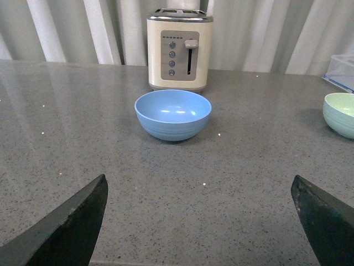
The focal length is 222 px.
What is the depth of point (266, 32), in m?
0.702
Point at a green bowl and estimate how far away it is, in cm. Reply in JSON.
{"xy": [340, 113], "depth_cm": 39.7}
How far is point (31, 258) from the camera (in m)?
0.056
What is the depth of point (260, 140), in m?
0.407
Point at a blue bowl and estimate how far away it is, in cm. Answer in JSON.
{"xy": [172, 115], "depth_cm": 45.6}
